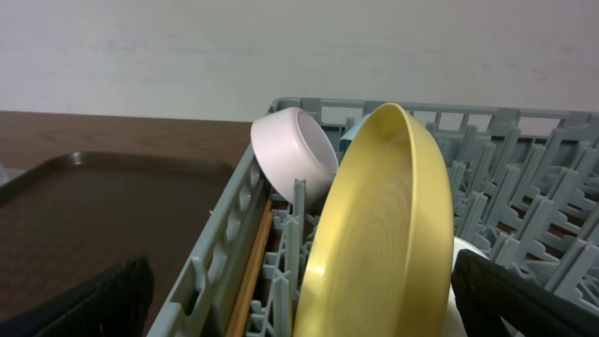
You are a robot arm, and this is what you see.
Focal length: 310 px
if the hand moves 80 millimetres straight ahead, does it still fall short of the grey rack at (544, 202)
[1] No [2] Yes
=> 2
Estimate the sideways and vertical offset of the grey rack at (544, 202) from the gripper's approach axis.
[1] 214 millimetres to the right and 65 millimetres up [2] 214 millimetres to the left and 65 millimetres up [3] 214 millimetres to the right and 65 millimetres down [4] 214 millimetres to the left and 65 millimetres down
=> 3
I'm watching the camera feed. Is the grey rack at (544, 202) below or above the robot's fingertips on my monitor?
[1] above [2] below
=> 1
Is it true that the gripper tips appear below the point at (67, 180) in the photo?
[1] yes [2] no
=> 1
